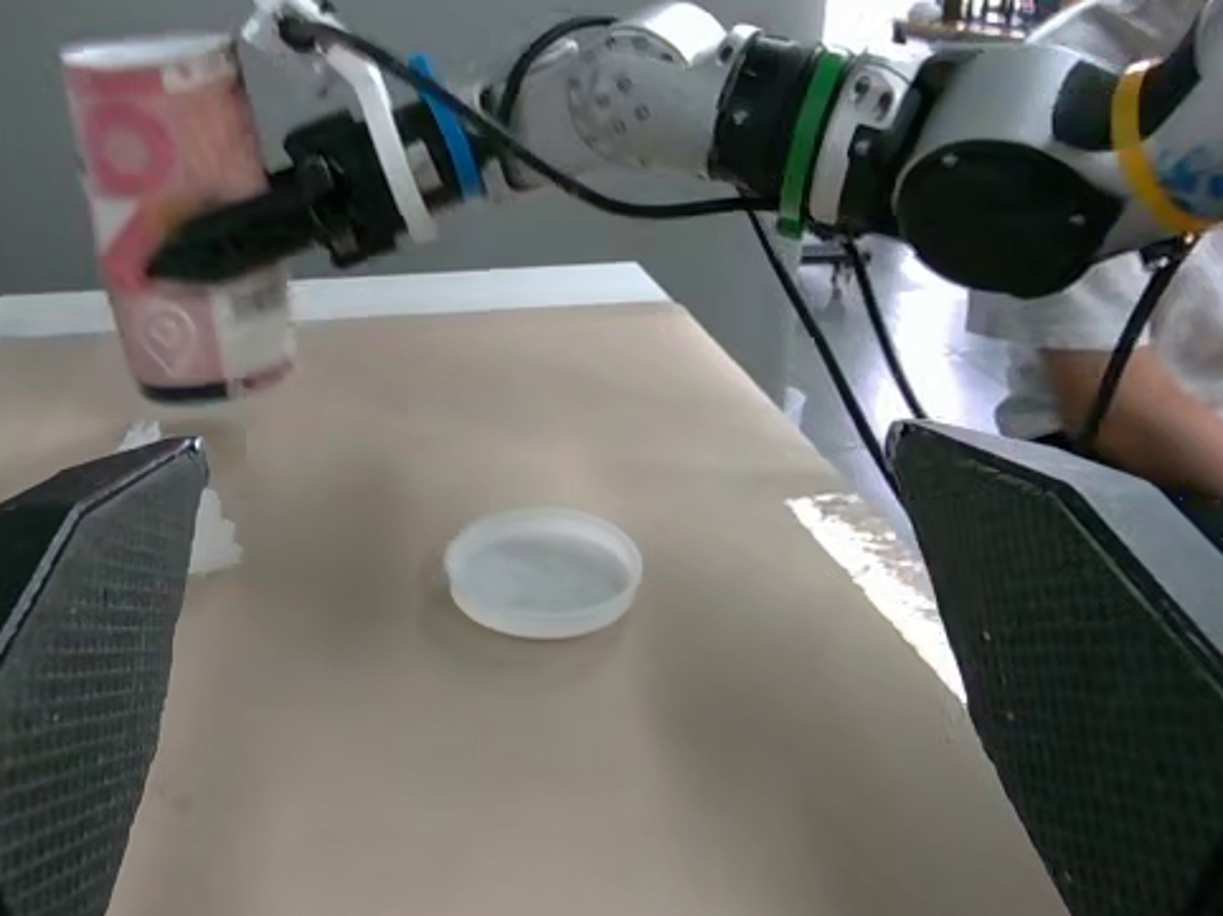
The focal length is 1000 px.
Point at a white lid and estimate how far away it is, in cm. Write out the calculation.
Position in the image: (536, 574)
Edges: (447, 573), (640, 573)
Size in pixels = 640 - 447 = 193 px
Real size ≈ 6.7 cm
Depth = focal length · real size / size in pixels = 1000 · 6.7 / 193 = 34.7 cm
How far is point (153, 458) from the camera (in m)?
0.090
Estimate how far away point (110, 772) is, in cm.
7.5
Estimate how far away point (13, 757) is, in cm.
6.2
